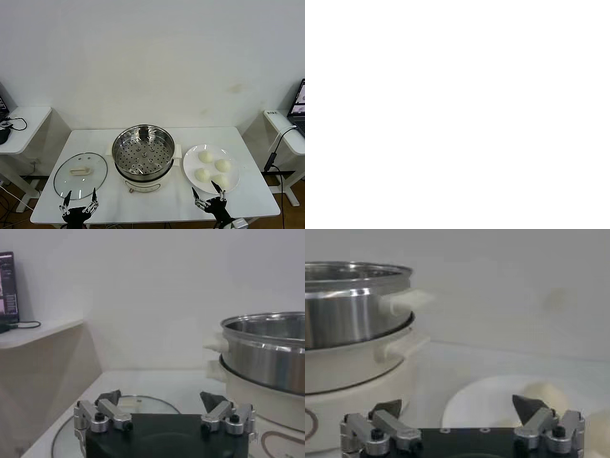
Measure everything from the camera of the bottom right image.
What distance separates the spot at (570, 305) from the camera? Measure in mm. About 654 mm
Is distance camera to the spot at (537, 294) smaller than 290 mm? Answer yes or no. No
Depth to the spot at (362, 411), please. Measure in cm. About 35.1 cm
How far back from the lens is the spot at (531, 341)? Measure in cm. About 69.8 cm
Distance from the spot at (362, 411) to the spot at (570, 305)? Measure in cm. About 52.4 cm
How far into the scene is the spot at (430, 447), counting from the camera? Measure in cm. About 14.6 cm
